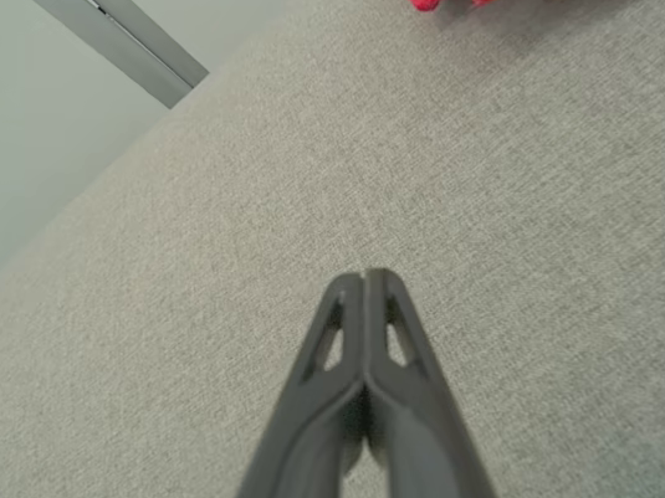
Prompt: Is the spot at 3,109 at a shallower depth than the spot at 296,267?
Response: No.

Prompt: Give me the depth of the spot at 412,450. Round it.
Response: 0.07m.

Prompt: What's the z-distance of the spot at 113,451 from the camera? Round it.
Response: 0.24m.

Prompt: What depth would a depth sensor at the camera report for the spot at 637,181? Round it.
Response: 0.16m.

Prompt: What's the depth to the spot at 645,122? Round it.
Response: 0.16m.

